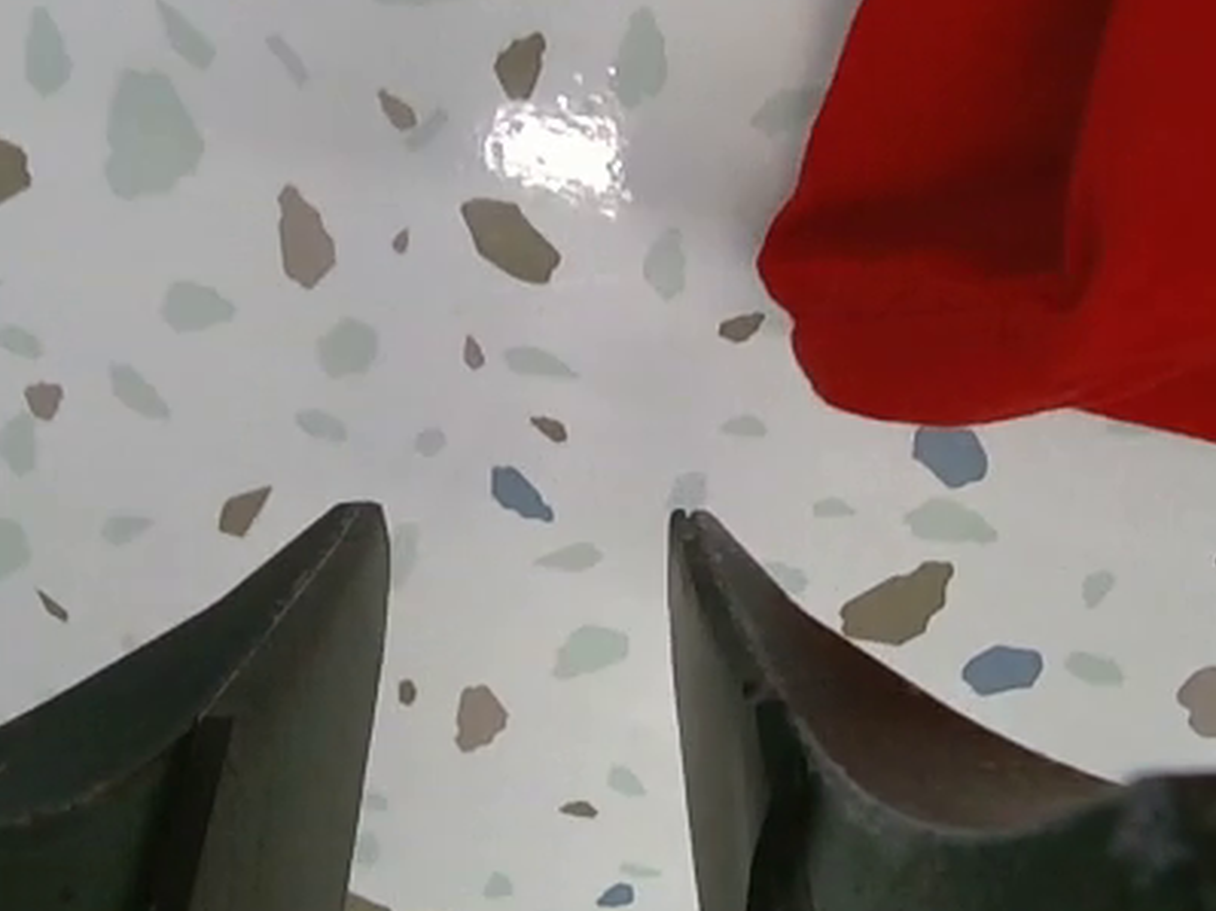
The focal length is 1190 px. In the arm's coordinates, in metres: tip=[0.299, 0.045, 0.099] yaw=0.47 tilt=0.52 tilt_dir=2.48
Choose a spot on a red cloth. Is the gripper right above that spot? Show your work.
Red cloth: pixel (1174, 153)
Where the gripper would land: (647, 302)
Gap right in the image ≈ 0.085 m
Gap up in the image ≈ 0.037 m
Image right, in the arm's axes = (cos(yaw), sin(yaw)) = (cos(0.47), sin(0.47)) = (0.892, 0.453)
Image up, in the arm's axes = (-sin(yaw), cos(yaw)) = (-0.453, 0.892)
Move = gap right · image right + gap up · image up = 0.085 · (0.892, 0.453) + 0.037 · (-0.453, 0.892) = (0.059, 0.072) m
Target = tip + move = (0.299, 0.045) + (0.059, 0.072) = (0.358, 0.117) m
Length of the move = √(0.059² + 0.072²) = 0.093 m
Lined up (within 0.02 m)? 0.093 ≥ 0.02, so no
